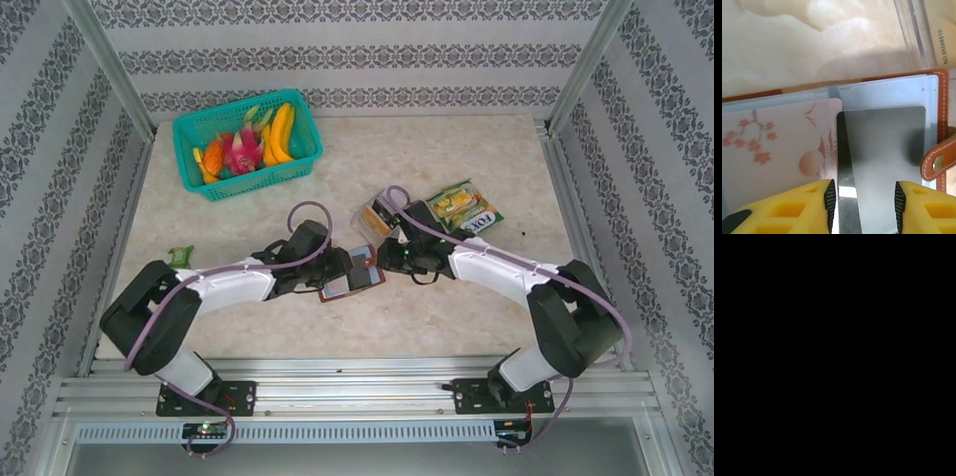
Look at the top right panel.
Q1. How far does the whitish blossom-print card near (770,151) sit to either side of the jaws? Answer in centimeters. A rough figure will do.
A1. My estimate is 4 centimeters to the left.

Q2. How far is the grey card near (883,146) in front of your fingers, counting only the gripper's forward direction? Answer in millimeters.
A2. 25 millimeters forward.

